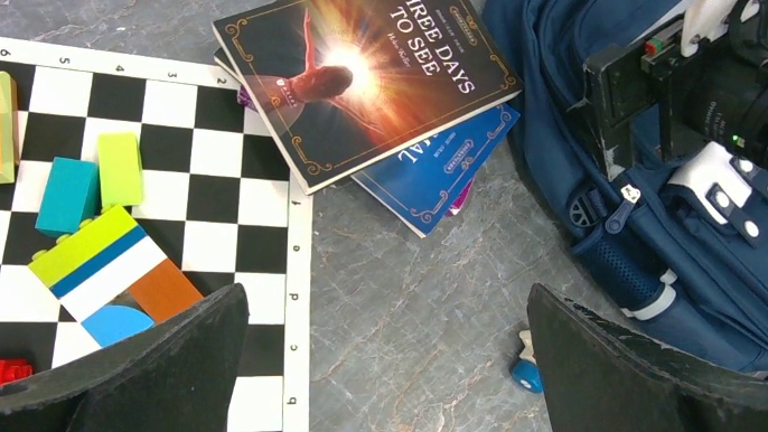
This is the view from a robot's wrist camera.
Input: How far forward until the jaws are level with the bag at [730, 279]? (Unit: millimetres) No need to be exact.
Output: roughly 138mm
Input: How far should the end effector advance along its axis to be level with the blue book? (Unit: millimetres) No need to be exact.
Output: roughly 194mm
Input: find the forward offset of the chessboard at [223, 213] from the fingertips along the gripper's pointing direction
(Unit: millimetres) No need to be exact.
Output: roughly 165mm
